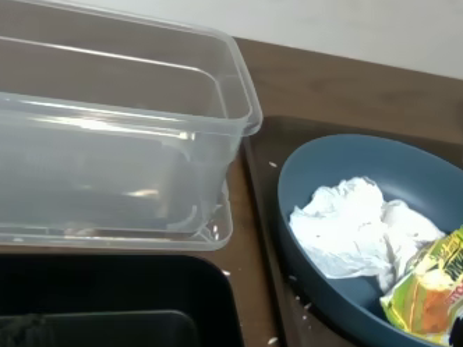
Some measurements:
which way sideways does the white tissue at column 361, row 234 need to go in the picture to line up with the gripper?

left

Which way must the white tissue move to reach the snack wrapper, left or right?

right

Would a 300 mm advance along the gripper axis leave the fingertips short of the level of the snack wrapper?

no

